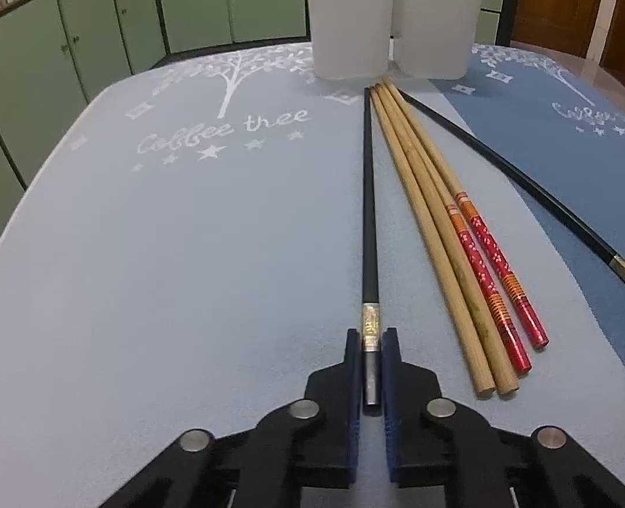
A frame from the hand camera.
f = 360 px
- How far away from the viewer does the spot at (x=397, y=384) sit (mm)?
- roughly 91 mm
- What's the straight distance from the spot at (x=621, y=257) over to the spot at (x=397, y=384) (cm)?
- roughly 14.1 cm
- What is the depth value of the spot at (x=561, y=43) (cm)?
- roughly 188.7 cm
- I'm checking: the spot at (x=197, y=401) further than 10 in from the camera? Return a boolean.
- false
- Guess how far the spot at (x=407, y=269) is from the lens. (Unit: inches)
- roughly 5.8 in
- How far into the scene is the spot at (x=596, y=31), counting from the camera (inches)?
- roughly 65.7 in
